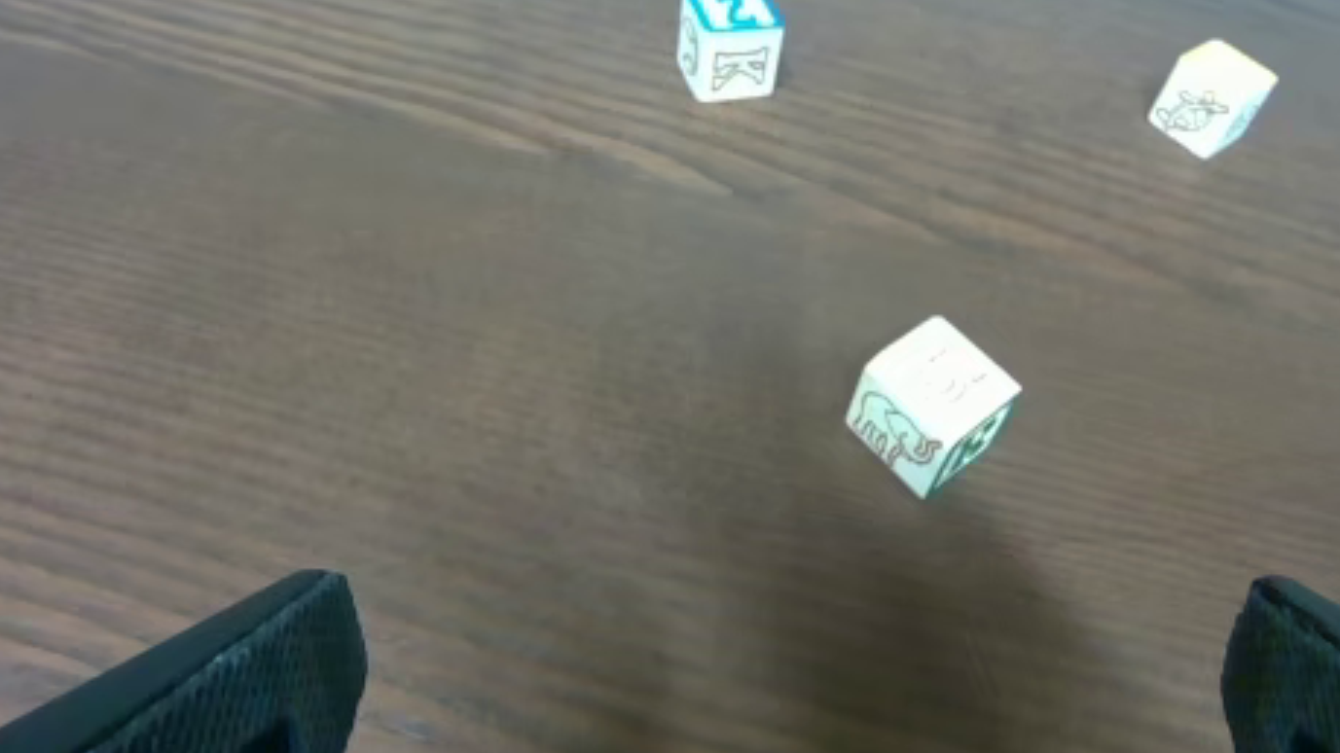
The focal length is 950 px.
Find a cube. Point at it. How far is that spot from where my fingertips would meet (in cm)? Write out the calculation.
Where the fingertips would meet: at (777, 626), depth ≈ 9.5 cm
Cube: at (932, 404), depth ≈ 23.4 cm
Forward = object depth - fingertip depth = 23.4 - 9.5 = 13.9 cm
Right of the fingertips ≈ 3.7 cm
Down from the fingertips ≈ -0.6 cm
Straight-line distance = √(forward² + right² + down²) = √(13.9² + 3.7² + (-0.6)²) = 14.4 cm
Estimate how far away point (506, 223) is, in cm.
29.1
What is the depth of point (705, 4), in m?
0.329
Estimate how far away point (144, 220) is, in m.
0.270
